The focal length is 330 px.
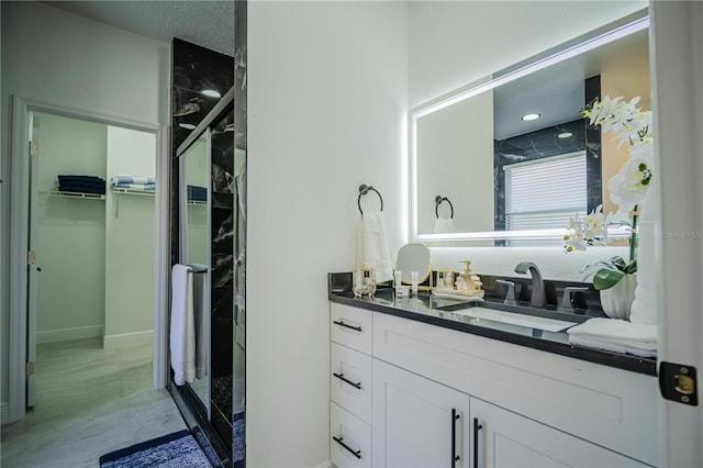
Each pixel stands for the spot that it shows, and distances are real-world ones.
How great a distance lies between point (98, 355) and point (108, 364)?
36cm

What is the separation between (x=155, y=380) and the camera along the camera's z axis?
101 inches

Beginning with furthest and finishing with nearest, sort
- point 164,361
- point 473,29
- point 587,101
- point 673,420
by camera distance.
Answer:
point 164,361
point 473,29
point 587,101
point 673,420

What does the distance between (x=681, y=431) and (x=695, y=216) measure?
0.36m

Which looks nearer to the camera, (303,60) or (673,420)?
(673,420)

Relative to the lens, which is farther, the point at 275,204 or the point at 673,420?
the point at 275,204

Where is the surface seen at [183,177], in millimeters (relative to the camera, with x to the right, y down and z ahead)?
(-1165, -393, 2311)

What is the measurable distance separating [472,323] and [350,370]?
70 cm

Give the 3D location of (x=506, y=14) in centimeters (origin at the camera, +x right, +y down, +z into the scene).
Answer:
(74, -105, 159)

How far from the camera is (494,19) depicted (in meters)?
1.63

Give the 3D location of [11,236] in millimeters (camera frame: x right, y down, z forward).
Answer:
(-2164, 17, 2115)

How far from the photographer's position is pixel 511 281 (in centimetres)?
154

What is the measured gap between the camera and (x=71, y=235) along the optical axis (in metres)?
3.80

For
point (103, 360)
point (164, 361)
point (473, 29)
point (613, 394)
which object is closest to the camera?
point (613, 394)

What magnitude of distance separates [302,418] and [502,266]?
1.19 m

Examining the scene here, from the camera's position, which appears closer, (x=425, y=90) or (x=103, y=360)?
(x=425, y=90)

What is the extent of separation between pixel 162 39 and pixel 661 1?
9.36ft

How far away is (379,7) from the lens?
192 centimetres

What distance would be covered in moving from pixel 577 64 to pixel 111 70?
9.73ft

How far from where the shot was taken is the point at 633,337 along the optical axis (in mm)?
756

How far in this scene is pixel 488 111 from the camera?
67.0 inches

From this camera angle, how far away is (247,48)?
4.71 feet

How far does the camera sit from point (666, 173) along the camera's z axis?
572 mm
